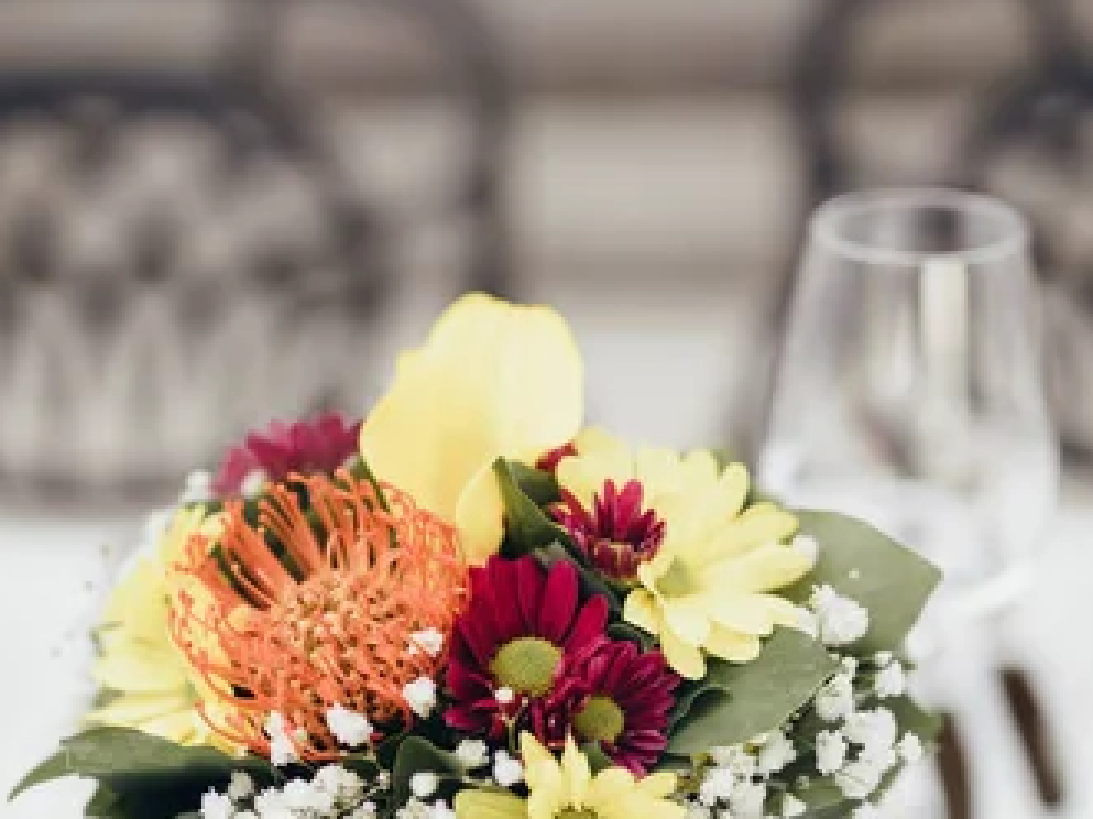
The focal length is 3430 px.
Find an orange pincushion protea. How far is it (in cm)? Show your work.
Location: (315, 609)
Edge pixels: (199, 678), (450, 526)
Size in the image = √((450 - 199)² + (678 - 526)²) = 293 px
Actual size ≈ 6.9 cm
Depth = focal length × actual size / size in the image = 3430 × 6.9 / 293 = 80.8 cm
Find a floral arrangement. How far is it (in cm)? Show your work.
Location: (493, 685)
Edge pixels: (24, 784), (903, 665)
Size in the image = √((903 - 24)² + (784 - 665)²) = 887 px
Actual size ≈ 20.9 cm
Depth = focal length × actual size / size in the image = 3430 × 20.9 / 887 = 80.8 cm
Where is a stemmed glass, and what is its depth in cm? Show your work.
Location: (919, 388)
Edge pixels: (880, 189), (969, 622)
Size in the image = √((969 - 880)² + (622 - 189)²) = 442 px
Actual size ≈ 14.4 cm
Depth = focal length × actual size / size in the image = 3430 × 14.4 / 442 = 111.7 cm
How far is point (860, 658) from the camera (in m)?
0.861
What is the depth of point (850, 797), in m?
0.840
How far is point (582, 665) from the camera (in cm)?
78.8
